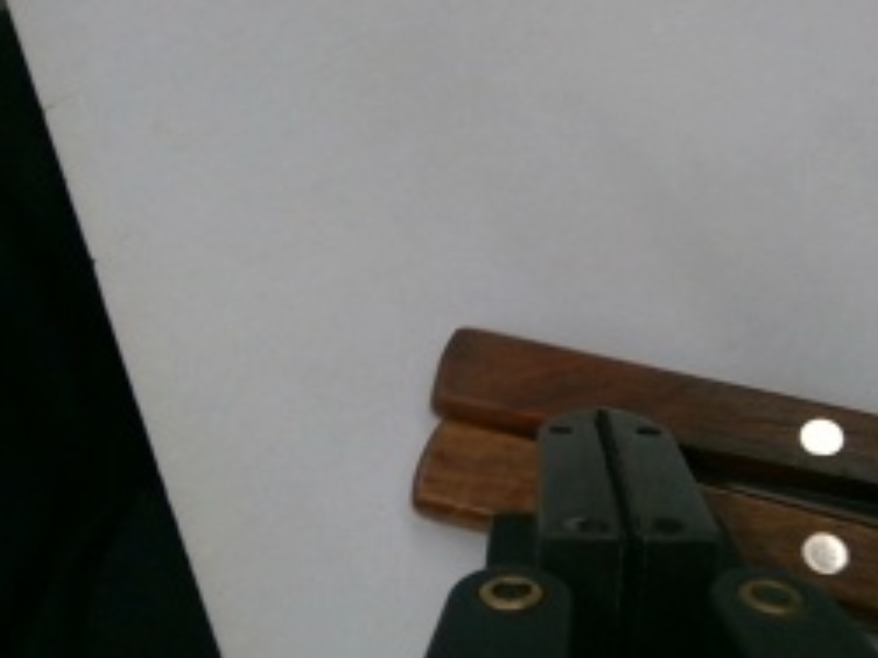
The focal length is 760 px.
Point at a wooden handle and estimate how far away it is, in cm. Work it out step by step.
Position in the image: (512, 383)
Edge pixels: (755, 479), (773, 397)
Span in the image = √((773 − 755)² + (479 − 397)²) = 84 px
Physical span ≈ 1.3 cm
Distance = focal length × physical span / span in the image = 760 × 1.3 / 84 = 11.8 cm
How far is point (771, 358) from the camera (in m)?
0.129
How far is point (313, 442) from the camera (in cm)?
13.3
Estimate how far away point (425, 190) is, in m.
0.153
